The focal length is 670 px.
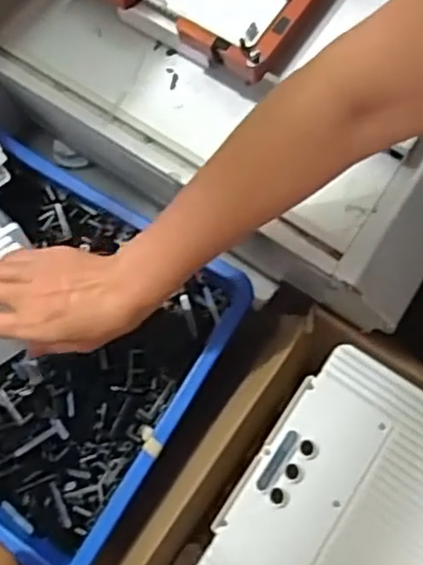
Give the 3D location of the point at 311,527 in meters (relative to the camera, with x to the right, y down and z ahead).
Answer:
(0.068, 0.160, 0.472)

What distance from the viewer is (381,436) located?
0.474 metres

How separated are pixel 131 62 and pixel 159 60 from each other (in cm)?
2.9

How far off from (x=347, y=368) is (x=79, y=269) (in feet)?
0.711

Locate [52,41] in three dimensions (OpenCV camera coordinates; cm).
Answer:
(-14.9, -22.7, 61.5)

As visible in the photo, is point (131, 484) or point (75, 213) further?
point (75, 213)

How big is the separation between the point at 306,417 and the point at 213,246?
13.7cm

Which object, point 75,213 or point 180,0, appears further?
point 75,213

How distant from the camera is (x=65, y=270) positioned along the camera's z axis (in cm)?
53.6

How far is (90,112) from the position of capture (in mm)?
593

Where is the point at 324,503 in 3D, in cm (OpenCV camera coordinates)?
(7.6, 14.6, 47.4)

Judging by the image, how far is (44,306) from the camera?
0.534m

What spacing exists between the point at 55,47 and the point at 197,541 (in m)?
0.561

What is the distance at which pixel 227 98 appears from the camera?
1.909 feet

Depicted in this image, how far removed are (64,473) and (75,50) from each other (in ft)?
1.247

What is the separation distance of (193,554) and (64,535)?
248 millimetres

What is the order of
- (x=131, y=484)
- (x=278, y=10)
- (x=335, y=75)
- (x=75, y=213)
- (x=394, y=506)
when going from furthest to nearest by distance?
(x=75, y=213) > (x=131, y=484) > (x=278, y=10) > (x=394, y=506) > (x=335, y=75)

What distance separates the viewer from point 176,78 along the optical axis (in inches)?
23.27

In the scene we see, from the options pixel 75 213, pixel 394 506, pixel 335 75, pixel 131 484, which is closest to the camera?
pixel 335 75

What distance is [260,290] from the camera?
2.264 feet

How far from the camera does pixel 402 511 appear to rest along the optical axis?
46.2cm

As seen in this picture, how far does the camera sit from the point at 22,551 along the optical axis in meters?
0.578

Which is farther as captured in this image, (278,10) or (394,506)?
(278,10)
